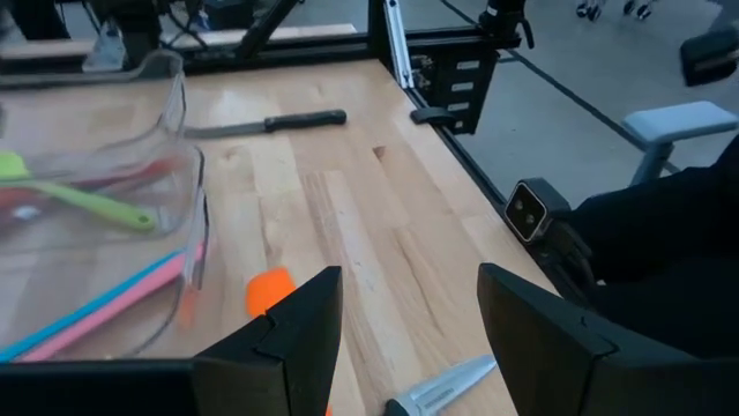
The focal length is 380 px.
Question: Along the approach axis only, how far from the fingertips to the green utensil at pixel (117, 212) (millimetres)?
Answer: 233

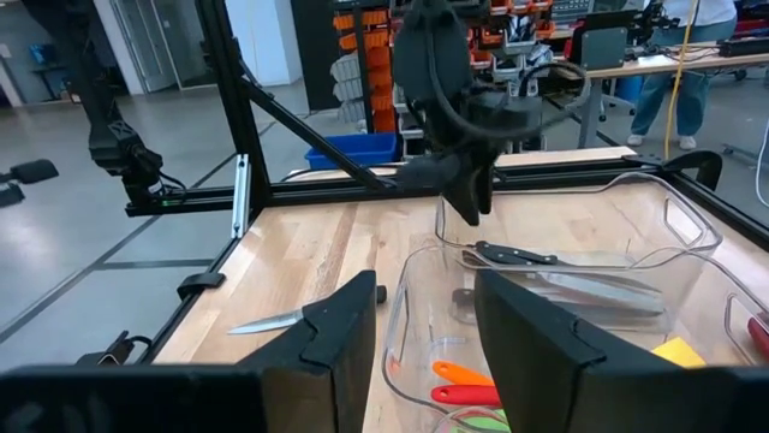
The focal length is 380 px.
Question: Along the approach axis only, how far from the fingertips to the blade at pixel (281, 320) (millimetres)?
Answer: 293

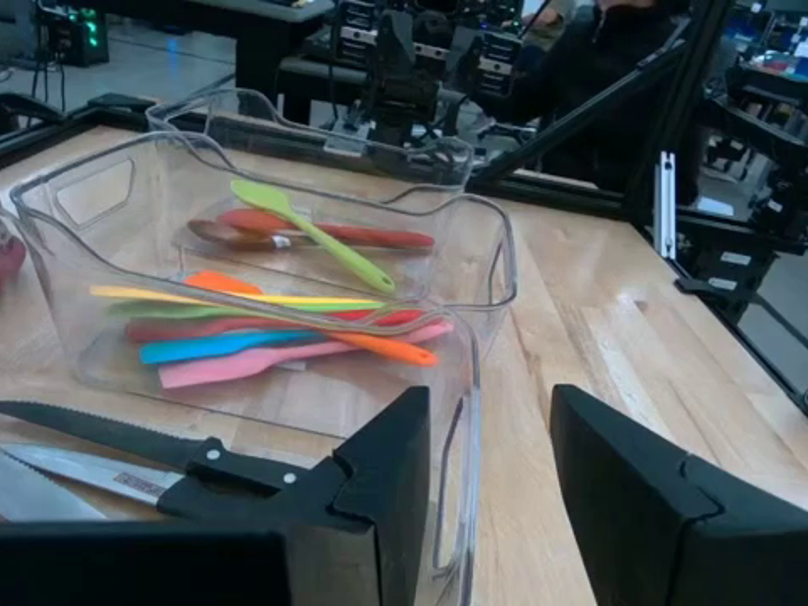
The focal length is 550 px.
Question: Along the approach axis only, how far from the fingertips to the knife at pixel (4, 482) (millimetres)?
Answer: 93

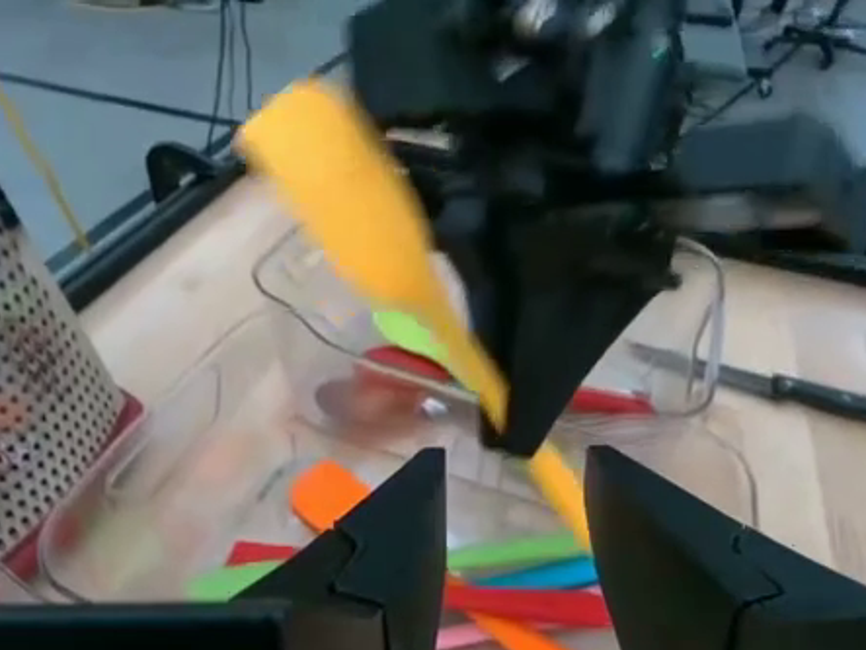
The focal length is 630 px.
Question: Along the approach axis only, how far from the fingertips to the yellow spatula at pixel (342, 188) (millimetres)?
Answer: 56

